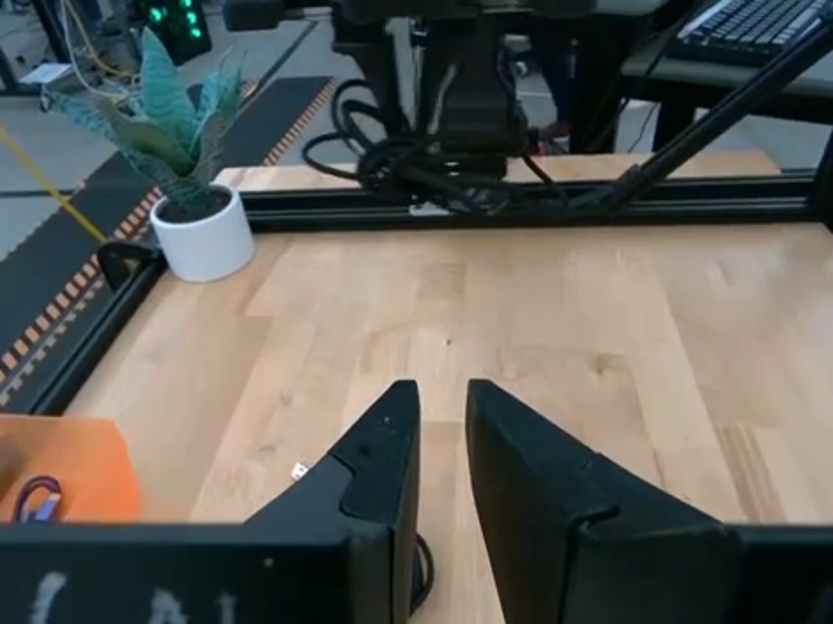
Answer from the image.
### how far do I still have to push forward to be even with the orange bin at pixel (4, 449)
about 27.4 cm

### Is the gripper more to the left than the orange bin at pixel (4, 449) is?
no

